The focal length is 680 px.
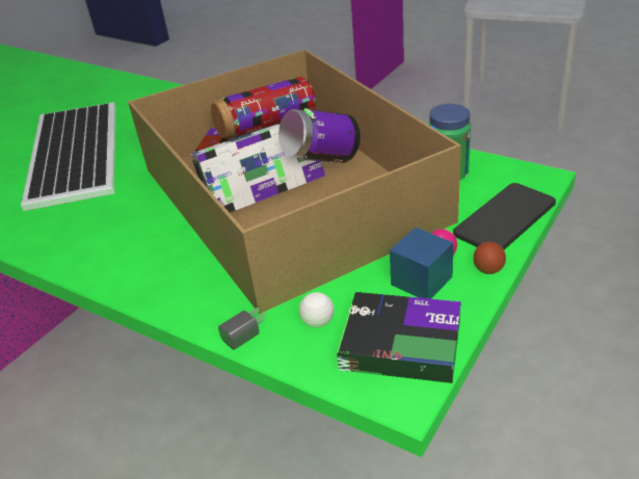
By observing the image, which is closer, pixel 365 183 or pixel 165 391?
pixel 365 183

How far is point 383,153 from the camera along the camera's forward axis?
101.6 centimetres

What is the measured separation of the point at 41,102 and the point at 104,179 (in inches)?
15.21

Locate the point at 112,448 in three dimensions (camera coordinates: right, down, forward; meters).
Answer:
(-0.494, 0.501, 1.676)

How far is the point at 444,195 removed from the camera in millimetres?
872

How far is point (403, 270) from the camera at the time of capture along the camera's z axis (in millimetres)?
797

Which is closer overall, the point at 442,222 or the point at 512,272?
the point at 512,272

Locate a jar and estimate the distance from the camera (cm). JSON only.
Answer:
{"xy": [319, 135], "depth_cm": 91.8}

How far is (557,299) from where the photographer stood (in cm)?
192.0

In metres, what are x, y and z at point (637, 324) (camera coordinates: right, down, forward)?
(0.869, 0.233, 1.814)

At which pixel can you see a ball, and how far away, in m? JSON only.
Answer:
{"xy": [489, 258], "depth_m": 0.800}

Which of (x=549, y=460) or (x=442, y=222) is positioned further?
(x=549, y=460)

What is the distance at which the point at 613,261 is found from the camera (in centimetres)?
202.6

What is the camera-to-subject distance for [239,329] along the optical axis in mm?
758

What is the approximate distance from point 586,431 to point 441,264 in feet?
3.313

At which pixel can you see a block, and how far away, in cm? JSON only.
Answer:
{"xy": [421, 263], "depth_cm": 77.0}

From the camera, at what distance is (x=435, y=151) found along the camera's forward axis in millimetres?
889

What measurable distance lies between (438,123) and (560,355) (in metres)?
1.054

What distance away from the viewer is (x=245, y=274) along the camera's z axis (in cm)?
79.5

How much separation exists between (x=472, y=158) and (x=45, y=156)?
68.1 cm

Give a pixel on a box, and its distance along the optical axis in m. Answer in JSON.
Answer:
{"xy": [400, 337], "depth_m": 0.718}
